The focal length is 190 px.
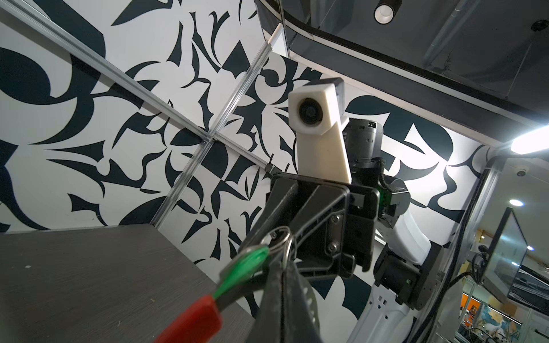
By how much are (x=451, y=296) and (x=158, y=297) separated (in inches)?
33.96

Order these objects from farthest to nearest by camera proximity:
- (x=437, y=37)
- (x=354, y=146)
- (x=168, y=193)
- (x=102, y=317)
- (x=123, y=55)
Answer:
(x=437, y=37) > (x=168, y=193) > (x=123, y=55) > (x=102, y=317) > (x=354, y=146)

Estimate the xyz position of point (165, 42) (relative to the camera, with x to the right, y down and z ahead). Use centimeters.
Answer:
(-33.7, -33.0, 55.3)

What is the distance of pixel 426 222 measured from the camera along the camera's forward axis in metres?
0.688

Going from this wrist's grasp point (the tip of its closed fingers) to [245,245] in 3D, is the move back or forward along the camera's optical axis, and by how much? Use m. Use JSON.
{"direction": "forward", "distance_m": 0.018}

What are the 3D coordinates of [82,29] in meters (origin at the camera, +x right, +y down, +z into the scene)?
(-0.422, -0.266, 0.405)

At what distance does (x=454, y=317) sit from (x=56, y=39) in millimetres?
1188

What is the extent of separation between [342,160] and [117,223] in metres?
0.863

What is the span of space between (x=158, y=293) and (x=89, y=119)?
0.462m

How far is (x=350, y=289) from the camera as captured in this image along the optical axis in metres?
0.680

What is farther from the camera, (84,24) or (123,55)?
(123,55)

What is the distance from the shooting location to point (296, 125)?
6.36 inches

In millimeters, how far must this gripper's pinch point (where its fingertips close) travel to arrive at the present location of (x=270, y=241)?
23

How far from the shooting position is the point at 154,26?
0.514 m

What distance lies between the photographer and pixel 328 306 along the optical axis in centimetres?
68.0

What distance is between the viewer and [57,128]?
1.466 feet

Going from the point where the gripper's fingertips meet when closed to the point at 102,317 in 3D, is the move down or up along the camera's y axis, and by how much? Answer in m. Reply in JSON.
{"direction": "down", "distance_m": 0.238}

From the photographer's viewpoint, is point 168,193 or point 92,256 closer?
point 92,256

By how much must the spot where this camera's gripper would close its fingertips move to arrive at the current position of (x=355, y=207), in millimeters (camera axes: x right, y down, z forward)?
(64, -16, 69)

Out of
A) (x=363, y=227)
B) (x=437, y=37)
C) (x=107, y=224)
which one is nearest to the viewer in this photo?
(x=363, y=227)

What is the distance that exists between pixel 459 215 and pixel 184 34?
3.540 ft

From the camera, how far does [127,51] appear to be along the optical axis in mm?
487

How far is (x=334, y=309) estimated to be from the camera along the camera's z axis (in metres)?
0.674

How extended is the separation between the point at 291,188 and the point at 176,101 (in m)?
0.679

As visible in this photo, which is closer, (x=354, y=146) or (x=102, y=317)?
(x=354, y=146)

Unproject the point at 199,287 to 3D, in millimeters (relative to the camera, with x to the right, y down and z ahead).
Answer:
(-269, 379, 628)

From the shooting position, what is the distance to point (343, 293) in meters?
0.681
